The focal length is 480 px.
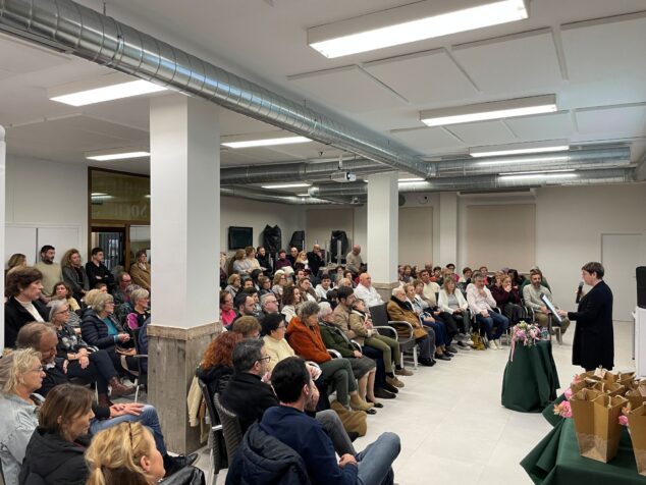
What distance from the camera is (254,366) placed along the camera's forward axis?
2.77 m

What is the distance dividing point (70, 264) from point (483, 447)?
6.64 meters

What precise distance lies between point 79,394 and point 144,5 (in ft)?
7.04

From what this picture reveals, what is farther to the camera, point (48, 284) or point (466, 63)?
point (48, 284)

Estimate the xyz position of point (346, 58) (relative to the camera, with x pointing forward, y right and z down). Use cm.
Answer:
(350, 18, -135)

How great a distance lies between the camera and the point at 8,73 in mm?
3723

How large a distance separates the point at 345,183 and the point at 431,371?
5.71 meters

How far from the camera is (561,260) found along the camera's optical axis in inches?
424

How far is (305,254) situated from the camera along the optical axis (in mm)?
10195

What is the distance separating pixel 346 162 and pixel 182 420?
479cm

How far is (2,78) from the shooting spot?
152 inches

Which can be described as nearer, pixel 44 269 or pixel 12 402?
pixel 12 402

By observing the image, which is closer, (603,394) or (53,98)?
(603,394)

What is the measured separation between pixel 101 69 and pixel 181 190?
3.47 feet

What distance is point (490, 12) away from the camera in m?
2.55

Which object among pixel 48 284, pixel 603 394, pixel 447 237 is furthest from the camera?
pixel 447 237

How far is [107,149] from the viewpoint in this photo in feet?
22.8

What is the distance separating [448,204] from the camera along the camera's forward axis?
1187 cm

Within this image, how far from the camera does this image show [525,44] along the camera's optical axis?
10.5 feet

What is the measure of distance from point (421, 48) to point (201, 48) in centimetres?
154

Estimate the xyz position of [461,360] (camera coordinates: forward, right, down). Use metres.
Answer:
(6.52, 1.89, 1.61)

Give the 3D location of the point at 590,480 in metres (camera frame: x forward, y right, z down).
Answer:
(1.89, 1.06, 0.94)

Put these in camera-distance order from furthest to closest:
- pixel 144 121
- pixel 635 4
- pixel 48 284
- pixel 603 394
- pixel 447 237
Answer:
pixel 447 237 → pixel 48 284 → pixel 144 121 → pixel 635 4 → pixel 603 394
